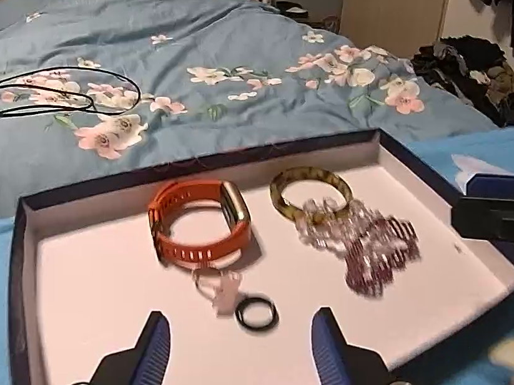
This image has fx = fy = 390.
Which of the image's two halves, right or left, should you print if you want the orange watch at 173,196 out of the print?
Answer:
Right
If the orange watch at 173,196 were pushed to the right in the image, would it end up nearer the photo's centre?
Answer:
Yes
